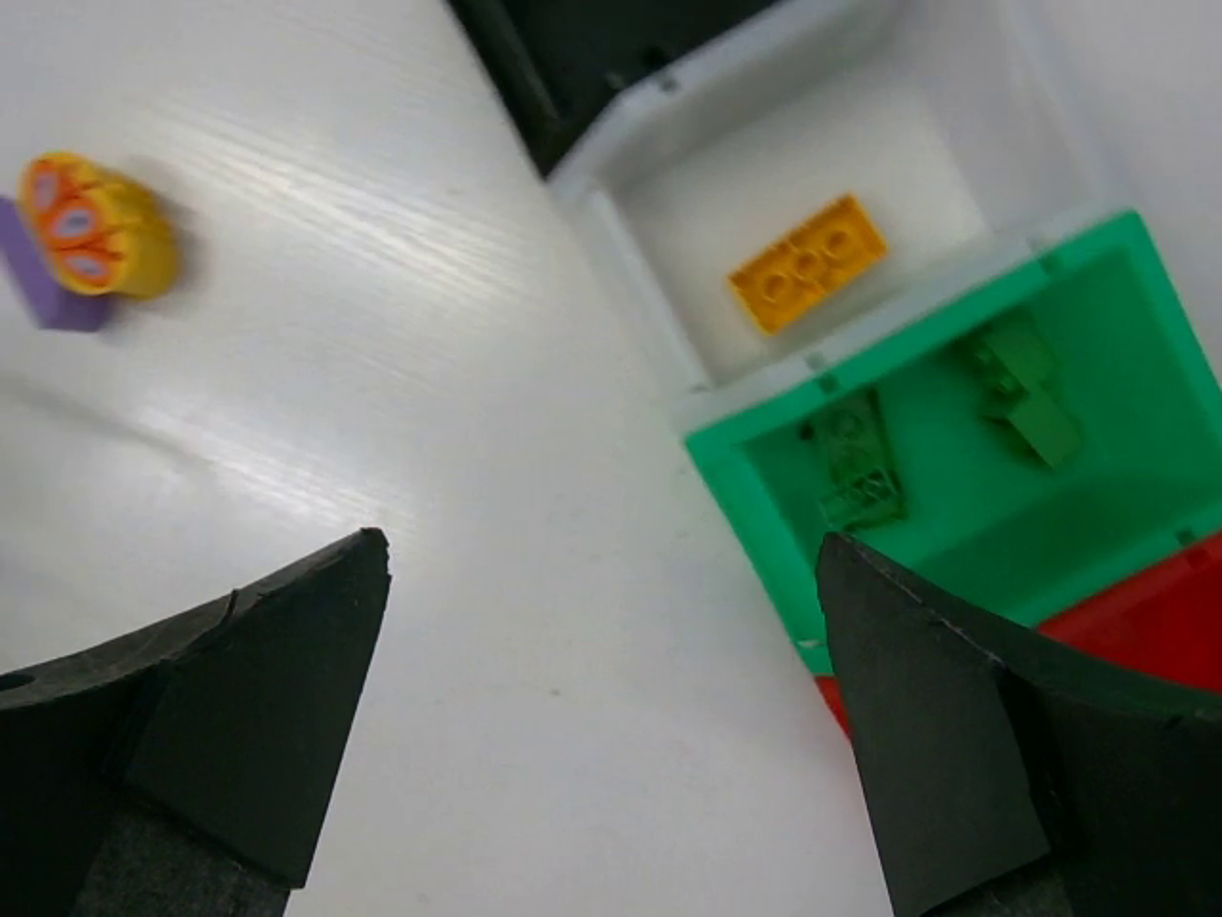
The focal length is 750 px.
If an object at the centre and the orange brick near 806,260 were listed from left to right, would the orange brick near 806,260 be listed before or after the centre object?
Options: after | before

after

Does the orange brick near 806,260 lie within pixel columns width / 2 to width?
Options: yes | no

yes

